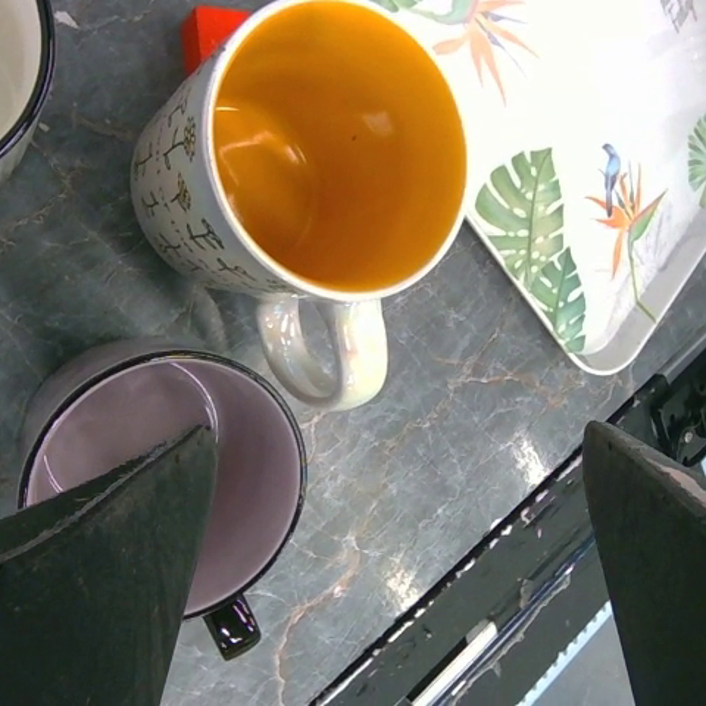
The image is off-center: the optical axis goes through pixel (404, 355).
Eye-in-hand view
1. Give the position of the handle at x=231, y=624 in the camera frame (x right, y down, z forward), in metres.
(-0.061, 0.095, 0.224)
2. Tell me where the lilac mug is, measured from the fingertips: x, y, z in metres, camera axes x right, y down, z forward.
(-0.110, -0.004, 0.124)
